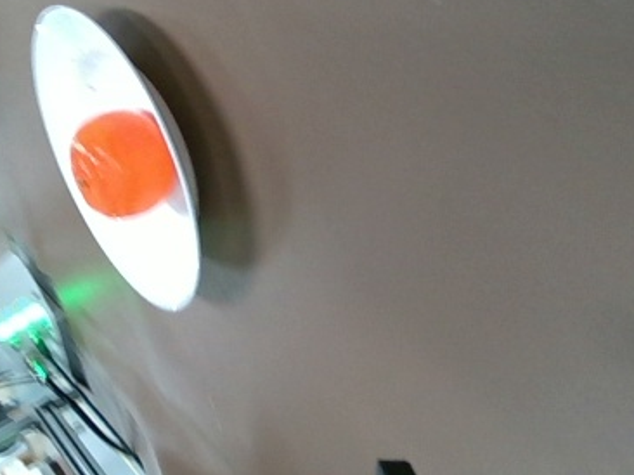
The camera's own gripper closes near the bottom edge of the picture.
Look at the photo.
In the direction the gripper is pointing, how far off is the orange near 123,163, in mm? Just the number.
256

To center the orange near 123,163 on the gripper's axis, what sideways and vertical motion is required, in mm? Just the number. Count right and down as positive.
-50, -71

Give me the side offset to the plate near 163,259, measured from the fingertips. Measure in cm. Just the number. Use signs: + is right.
-3.2

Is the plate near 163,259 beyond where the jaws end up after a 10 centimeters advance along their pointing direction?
Yep.

